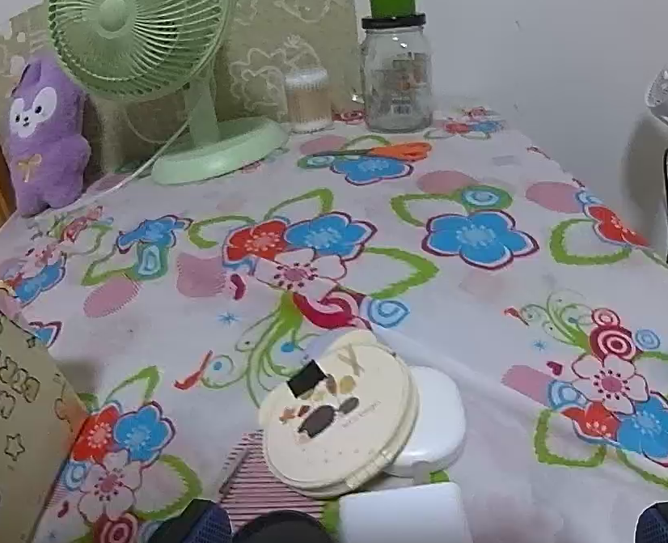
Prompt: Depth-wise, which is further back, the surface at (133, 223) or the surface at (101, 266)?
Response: the surface at (133, 223)

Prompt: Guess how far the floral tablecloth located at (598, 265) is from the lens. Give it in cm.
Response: roughly 29.8 cm

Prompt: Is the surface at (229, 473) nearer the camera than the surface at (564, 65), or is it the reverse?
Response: the surface at (229, 473)

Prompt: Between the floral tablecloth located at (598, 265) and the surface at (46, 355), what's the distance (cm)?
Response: roughly 33.8 cm

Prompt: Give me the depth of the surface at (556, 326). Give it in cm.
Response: roughly 25.4 cm

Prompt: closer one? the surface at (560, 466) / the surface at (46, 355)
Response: the surface at (560, 466)

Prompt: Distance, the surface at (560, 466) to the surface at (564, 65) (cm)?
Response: roughly 66.9 cm

